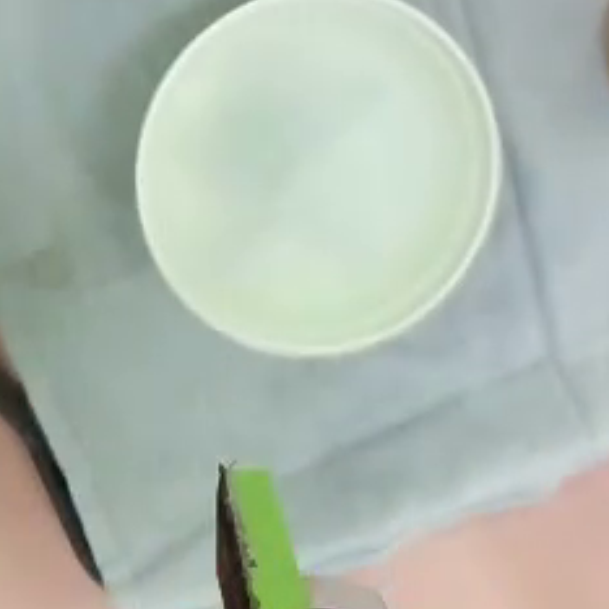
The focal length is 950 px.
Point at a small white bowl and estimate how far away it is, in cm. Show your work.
Pixel: (321, 157)
Opposite edges: (136, 170), (500, 170)
Span in the image = 500 - 136 = 364 px
Actual span ≈ 11.5 cm
Depth = focal length × actual span / span in the image = 950 × 11.5 / 364 = 30.0 cm
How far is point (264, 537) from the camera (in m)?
0.130
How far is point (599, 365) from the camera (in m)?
0.362
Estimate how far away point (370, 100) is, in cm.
28.1
